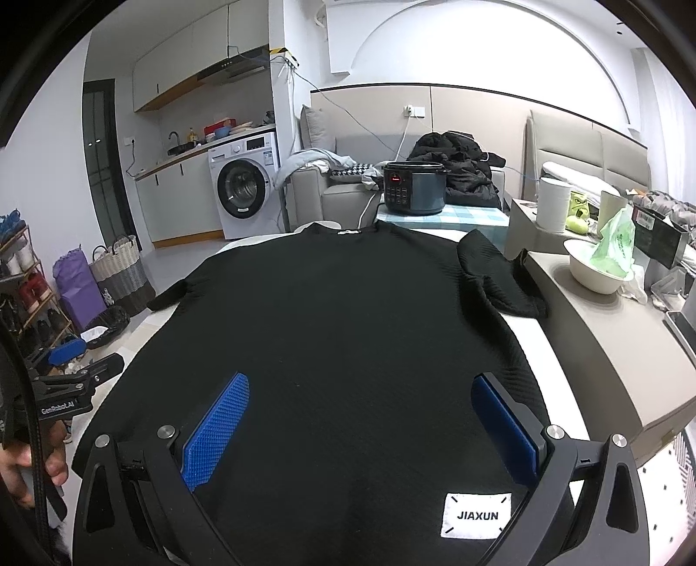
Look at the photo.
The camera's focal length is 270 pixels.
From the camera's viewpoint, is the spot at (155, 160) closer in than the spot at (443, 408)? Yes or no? no
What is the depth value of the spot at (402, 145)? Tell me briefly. 234 cm from the camera.
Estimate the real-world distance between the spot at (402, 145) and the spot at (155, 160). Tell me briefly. I'd say 286 cm.
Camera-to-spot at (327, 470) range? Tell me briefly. The depth is 19 cm.
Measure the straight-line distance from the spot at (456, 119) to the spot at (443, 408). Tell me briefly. About 295 cm, straight-line.
